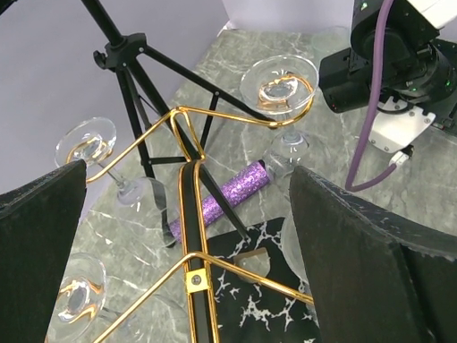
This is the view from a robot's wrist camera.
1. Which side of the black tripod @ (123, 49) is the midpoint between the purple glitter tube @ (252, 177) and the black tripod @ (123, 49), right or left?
right
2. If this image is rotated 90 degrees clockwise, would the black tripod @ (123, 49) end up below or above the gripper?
above
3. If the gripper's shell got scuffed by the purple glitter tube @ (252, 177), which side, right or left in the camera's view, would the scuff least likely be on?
left
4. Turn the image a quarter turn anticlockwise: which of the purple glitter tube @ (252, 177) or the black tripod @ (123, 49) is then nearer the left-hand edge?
the black tripod
